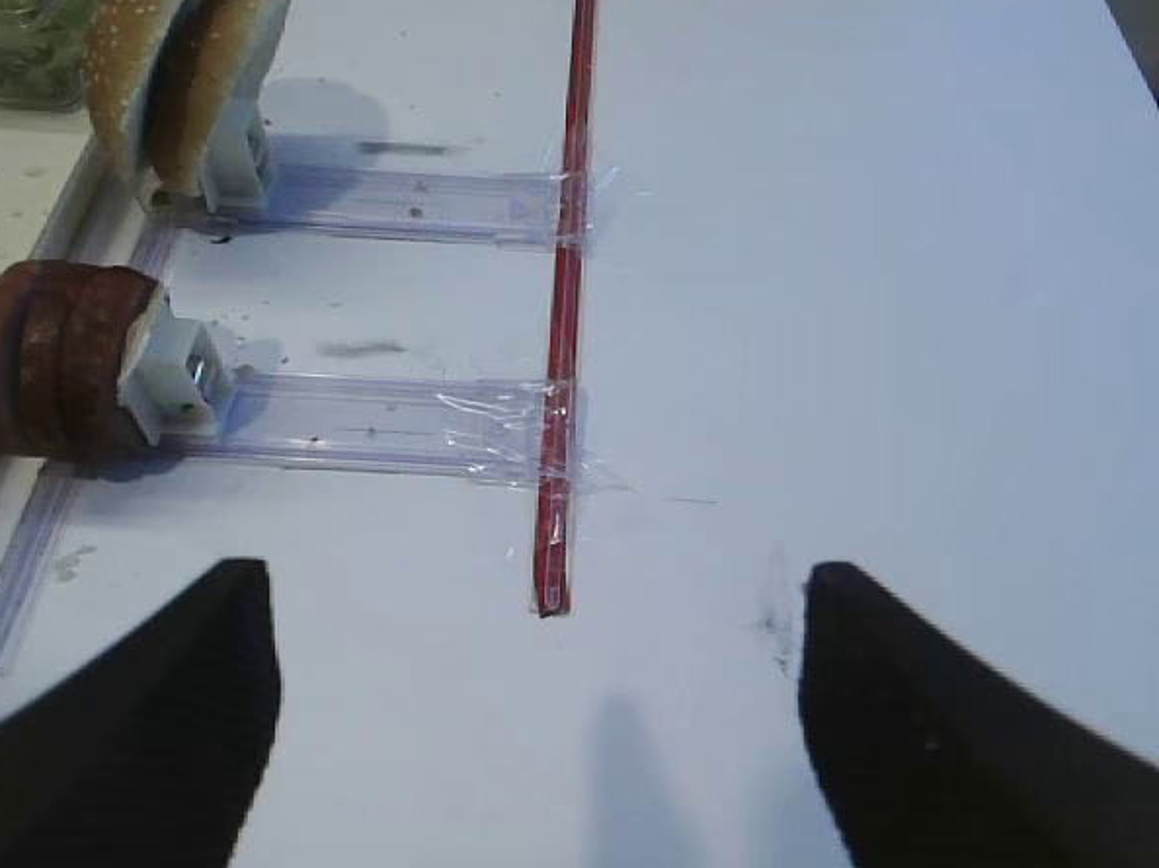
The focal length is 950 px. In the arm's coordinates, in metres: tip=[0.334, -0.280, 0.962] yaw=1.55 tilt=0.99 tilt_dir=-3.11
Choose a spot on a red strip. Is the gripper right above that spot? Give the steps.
Red strip: at (566, 291)
Spot straight below the gripper: (576, 851)
Gap right in the image: about 0.000 m
Gap up in the image: about 0.196 m
Image right, in the arm's axes = (cos(yaw), sin(yaw)) = (cos(1.55), sin(1.55)) = (0.021, 1.000)
Image up, in the arm's axes = (-sin(yaw), cos(yaw)) = (-1.000, 0.021)
Move = gap right * image right + gap up * image up = 0.000 * (0.021, 1.000) + 0.196 * (-1.000, 0.021) = (-0.196, 0.004) m
Target = tip + move = (0.334, -0.280) + (-0.196, 0.004) = (0.138, -0.276) m
Distance to move = sqrt((-0.196)^2 + 0.004^2) = 0.196 m
Lined up (within 0.02 m)? 0.196 >= 0.02, so no
